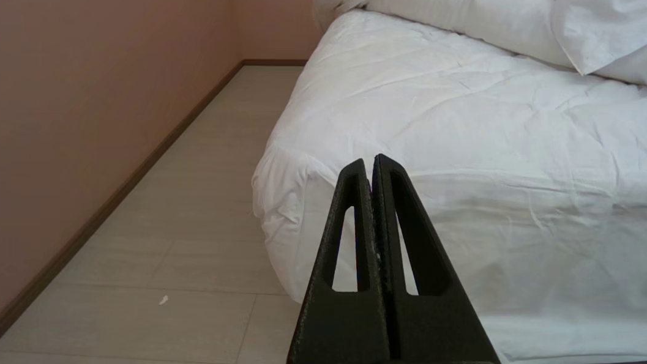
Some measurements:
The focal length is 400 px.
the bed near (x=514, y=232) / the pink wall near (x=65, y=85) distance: 1204 millimetres
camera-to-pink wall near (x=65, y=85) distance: 1128 millimetres
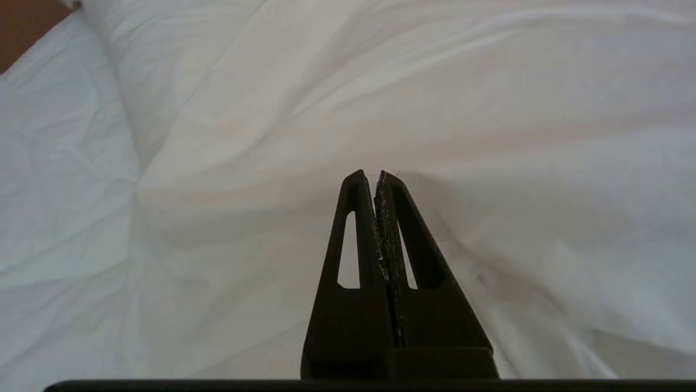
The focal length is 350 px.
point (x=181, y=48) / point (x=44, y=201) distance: 245 millimetres
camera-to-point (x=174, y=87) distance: 383 millimetres
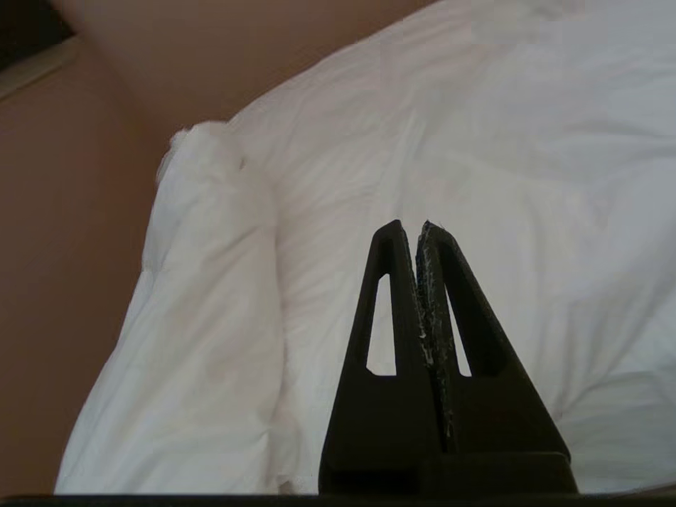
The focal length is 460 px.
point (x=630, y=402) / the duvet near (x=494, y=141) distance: 397 millimetres
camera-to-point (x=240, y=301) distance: 658 millimetres
